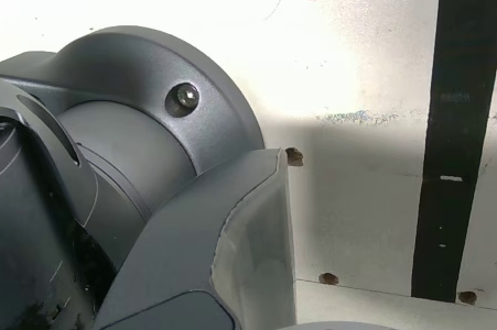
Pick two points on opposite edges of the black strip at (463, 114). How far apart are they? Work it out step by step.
Real size ≈ 2.0 cm
Edge pixels: (429, 108), (487, 119)
Apparent size = √((487 - 429)² + (119 - 108)²) = 59 px
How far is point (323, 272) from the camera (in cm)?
21.3
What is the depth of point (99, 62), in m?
0.16
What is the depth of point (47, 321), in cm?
10.4
